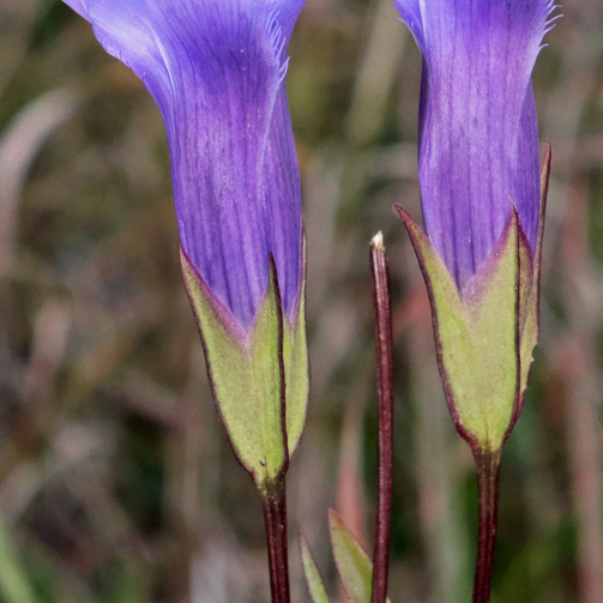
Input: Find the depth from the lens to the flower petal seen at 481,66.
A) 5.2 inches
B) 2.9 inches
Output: A
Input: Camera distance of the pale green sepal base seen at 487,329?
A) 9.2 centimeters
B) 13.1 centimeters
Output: B
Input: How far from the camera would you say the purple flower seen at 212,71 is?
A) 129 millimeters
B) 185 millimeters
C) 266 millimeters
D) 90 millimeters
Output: A
